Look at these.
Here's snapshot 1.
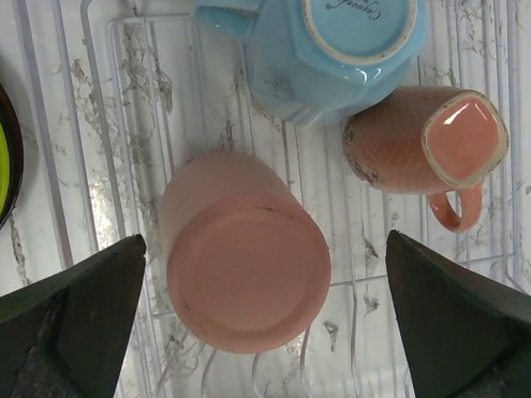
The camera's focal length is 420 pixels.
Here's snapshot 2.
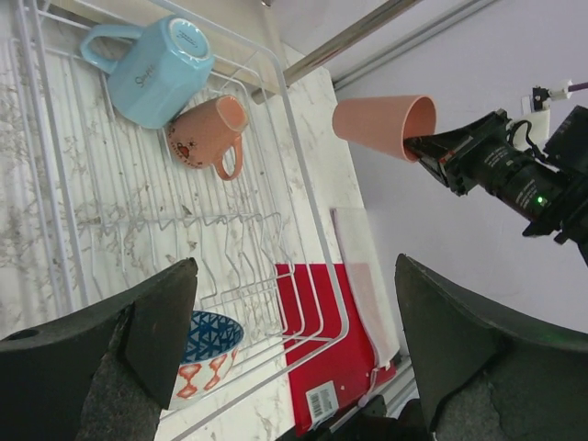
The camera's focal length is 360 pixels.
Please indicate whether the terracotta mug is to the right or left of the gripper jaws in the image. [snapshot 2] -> left
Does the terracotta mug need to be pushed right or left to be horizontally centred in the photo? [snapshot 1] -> left
